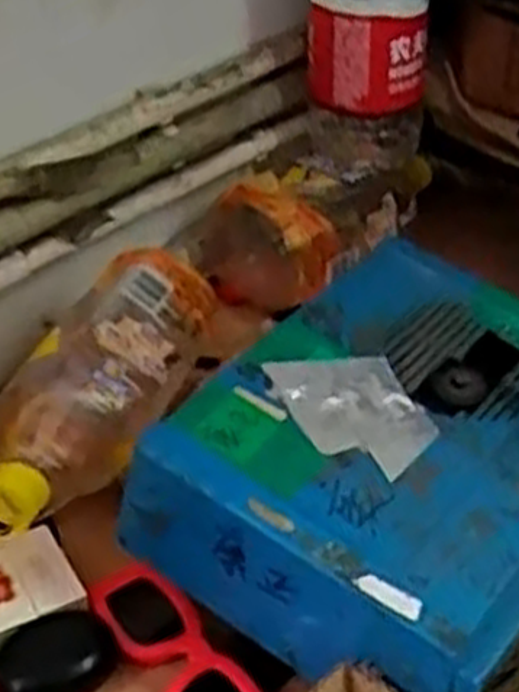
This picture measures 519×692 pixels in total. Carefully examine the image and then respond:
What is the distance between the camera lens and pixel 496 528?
50.6cm

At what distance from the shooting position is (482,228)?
0.891 meters

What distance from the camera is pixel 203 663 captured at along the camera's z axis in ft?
1.859

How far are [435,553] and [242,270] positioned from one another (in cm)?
39.5

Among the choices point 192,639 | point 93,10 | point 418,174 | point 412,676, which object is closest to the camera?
point 412,676

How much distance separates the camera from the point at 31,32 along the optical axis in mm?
713

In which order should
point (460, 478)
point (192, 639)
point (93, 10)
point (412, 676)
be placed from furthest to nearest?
point (93, 10)
point (192, 639)
point (460, 478)
point (412, 676)

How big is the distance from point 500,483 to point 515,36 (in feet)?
1.472

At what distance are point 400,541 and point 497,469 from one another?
7.0 centimetres

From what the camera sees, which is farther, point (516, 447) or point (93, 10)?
point (93, 10)

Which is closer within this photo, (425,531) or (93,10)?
(425,531)

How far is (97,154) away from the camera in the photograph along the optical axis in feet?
2.468

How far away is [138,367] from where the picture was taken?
2.108 ft

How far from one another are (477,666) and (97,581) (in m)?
0.233

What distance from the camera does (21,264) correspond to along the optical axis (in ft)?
2.468

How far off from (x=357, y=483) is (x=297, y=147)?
44.8 cm

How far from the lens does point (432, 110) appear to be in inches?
34.54

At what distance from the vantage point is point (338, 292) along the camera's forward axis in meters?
0.623

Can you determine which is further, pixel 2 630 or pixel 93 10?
pixel 93 10

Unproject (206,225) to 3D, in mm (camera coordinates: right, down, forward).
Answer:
(-40, -92, 867)

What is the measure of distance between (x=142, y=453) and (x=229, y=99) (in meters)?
0.391

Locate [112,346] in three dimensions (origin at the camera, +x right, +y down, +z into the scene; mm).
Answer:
(-81, 0, 635)

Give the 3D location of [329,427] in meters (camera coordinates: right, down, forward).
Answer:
(0.034, 0.040, 0.547)
